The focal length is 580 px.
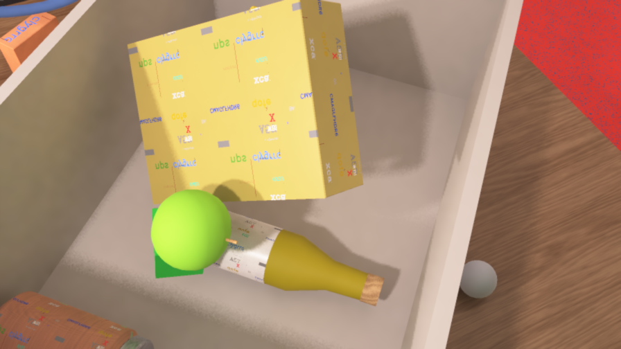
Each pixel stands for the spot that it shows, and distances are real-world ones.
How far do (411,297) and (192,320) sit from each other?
0.232 m

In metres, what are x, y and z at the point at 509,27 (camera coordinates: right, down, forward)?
(0.190, -0.141, 0.555)

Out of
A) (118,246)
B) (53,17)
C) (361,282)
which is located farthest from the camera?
(53,17)

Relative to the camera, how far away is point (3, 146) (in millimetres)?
494

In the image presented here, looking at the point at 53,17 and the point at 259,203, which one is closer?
the point at 259,203

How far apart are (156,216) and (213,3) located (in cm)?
43.2

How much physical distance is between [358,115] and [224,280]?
0.943ft

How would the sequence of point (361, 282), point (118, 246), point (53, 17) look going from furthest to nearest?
point (53, 17)
point (118, 246)
point (361, 282)

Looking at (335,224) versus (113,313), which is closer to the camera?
(113,313)

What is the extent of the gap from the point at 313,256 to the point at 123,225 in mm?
230

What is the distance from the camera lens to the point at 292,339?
592mm

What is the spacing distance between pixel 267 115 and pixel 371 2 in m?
0.304

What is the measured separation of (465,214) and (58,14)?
716 mm

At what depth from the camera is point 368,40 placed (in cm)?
77.3

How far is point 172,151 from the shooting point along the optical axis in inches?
22.30

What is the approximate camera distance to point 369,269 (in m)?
0.641

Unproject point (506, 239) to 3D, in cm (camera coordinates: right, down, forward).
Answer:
(22.7, 7.6, 67.2)

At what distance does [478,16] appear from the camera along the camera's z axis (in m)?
0.688

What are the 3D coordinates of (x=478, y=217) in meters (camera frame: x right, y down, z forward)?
(0.199, 0.051, 0.689)

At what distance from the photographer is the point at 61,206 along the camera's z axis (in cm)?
60.5

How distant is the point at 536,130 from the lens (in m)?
0.771

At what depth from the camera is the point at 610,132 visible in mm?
1652

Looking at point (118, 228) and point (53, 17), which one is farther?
point (53, 17)
